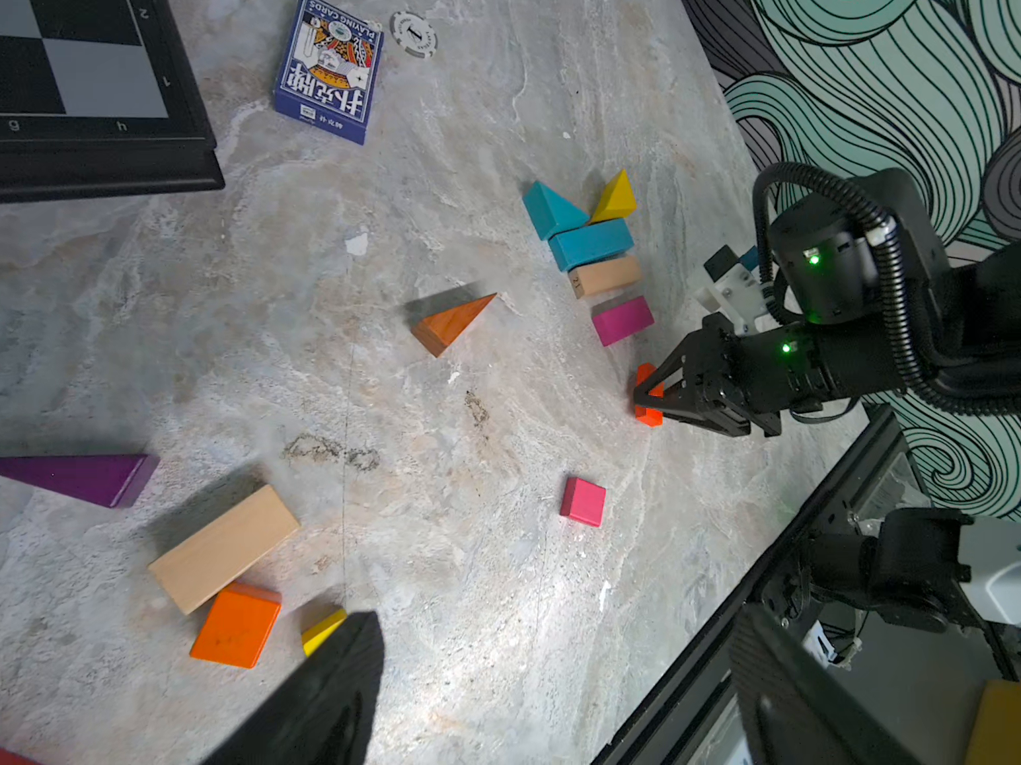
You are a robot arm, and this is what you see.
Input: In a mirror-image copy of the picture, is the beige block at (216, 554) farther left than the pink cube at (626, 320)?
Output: no
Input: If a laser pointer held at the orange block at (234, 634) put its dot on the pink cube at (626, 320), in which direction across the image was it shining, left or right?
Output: right
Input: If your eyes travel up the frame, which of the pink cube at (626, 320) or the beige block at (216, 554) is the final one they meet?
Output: the pink cube
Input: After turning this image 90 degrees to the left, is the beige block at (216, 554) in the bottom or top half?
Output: bottom
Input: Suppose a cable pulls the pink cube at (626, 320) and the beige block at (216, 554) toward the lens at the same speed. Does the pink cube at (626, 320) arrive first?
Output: no
